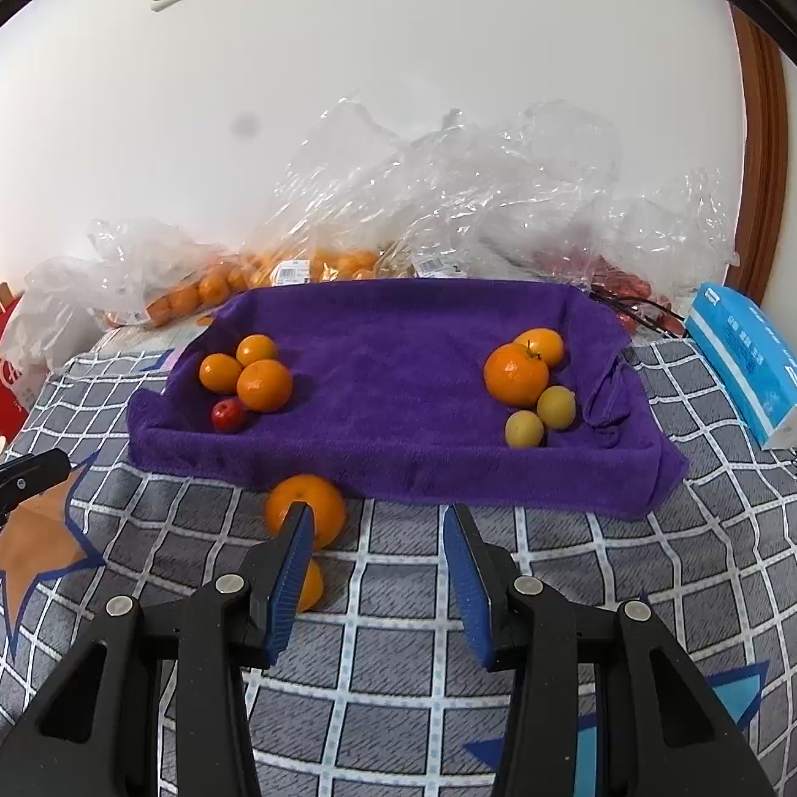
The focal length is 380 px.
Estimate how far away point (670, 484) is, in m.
0.177
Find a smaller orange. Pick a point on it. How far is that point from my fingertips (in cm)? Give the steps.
Where the fingertips would meet: pixel (381, 521), depth ≈ 12.9 cm
Smaller orange: pixel (219, 372), depth ≈ 27.9 cm
Ahead = object depth − fingertip depth = 27.9 − 12.9 = 15.0 cm
Right of the fingertips ≈ -12.6 cm
Down from the fingertips ≈ -7.2 cm
Total distance = √(ahead² + right² + down²) = √(15.0² + (-12.6)² + (-7.2)²) = 20.9 cm
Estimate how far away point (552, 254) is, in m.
0.308
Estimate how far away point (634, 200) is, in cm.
34.8
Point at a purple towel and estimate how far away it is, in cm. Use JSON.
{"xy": [390, 413], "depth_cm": 25.9}
